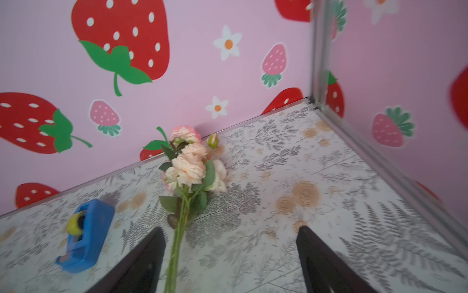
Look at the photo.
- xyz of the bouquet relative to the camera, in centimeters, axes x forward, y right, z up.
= (30.9, -7.0, -5.5)
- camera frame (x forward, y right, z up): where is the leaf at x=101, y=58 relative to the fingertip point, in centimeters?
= (24.9, -27.4, 21.8)
